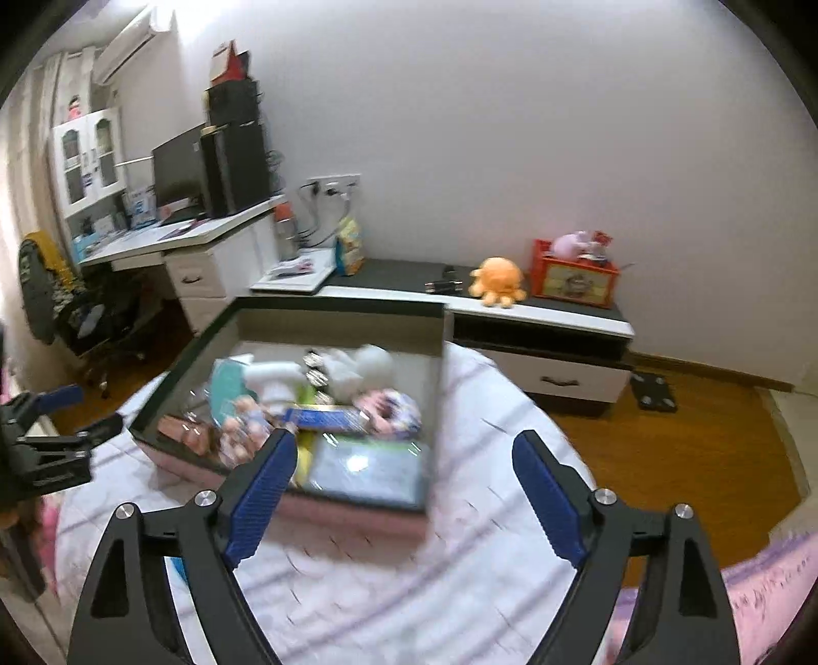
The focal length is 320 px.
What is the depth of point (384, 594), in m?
0.165
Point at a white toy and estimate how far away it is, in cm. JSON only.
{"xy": [358, 366], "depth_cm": 27.8}
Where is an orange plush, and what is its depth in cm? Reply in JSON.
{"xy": [496, 282], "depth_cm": 101.3}
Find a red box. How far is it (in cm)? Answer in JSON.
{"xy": [575, 279], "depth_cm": 100.5}
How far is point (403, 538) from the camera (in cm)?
19.9
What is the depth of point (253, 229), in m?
1.105
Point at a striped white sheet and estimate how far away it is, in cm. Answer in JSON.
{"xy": [409, 604], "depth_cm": 15.9}
